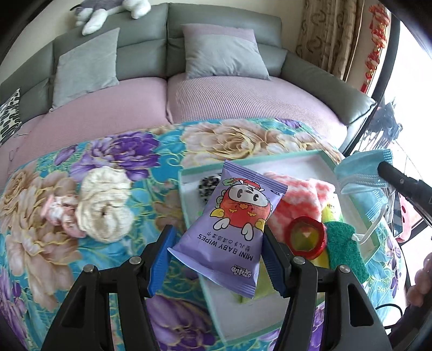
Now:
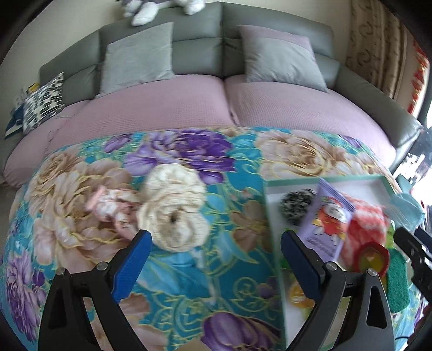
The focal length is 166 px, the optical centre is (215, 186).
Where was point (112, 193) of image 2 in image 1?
[59, 199]
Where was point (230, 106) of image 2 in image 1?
[167, 105]
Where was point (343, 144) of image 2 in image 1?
[279, 126]
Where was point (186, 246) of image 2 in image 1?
[114, 235]
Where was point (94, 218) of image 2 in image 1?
[49, 224]
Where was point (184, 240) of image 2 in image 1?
[111, 230]
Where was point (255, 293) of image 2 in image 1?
[180, 275]
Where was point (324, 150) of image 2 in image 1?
[254, 134]
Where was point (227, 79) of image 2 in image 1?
[170, 79]
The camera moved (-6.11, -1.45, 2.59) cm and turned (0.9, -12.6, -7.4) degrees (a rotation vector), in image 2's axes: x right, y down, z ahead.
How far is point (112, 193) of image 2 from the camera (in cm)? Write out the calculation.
Match in image 1: (59, 199)
Lens distortion: too large to triangulate
Estimated depth ~ 19.2 cm
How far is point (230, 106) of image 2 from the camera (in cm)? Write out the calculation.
Match in image 1: (167, 105)
Lens distortion: too large to triangulate
Estimated depth ~ 49.8 cm
